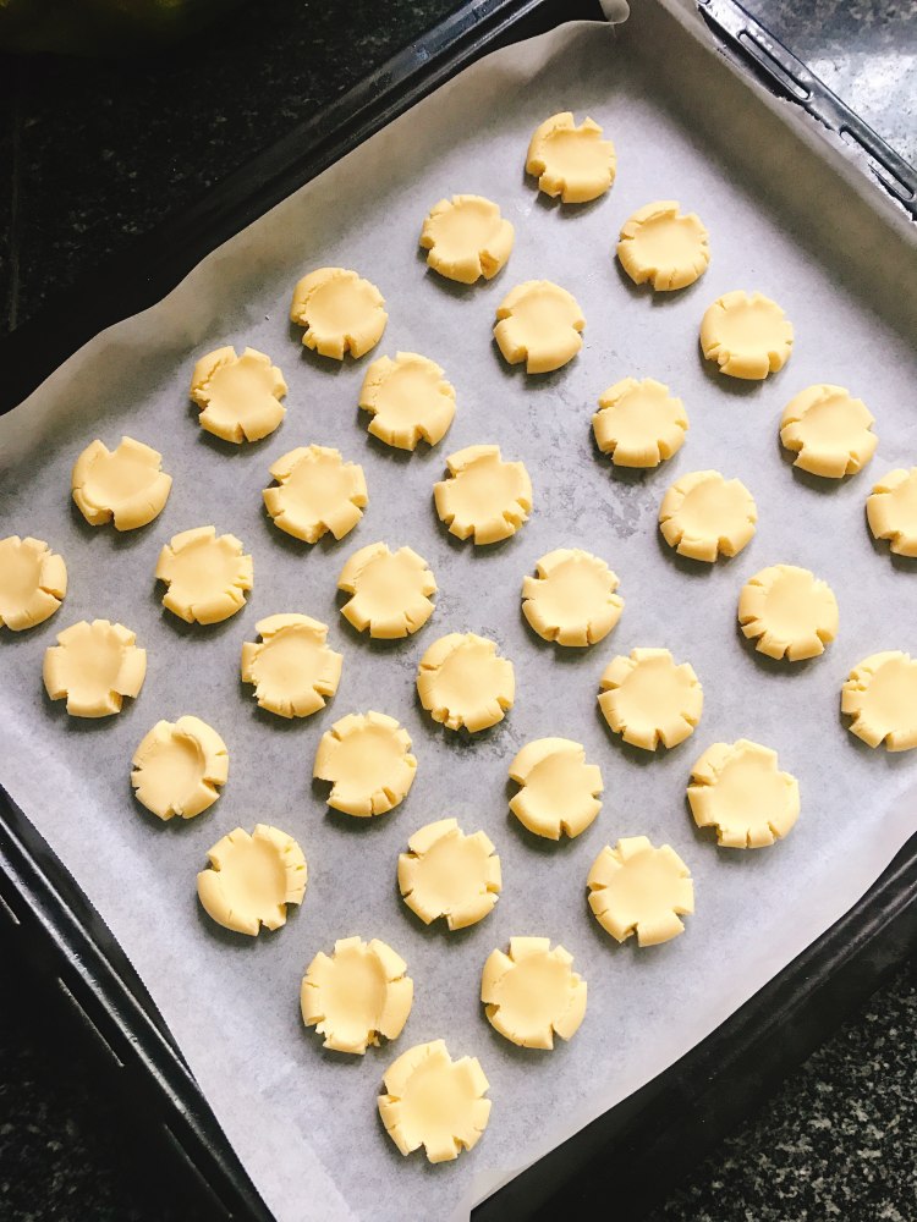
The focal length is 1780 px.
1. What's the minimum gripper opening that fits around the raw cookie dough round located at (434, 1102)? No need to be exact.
41 mm
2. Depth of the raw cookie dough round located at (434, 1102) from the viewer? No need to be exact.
599 mm
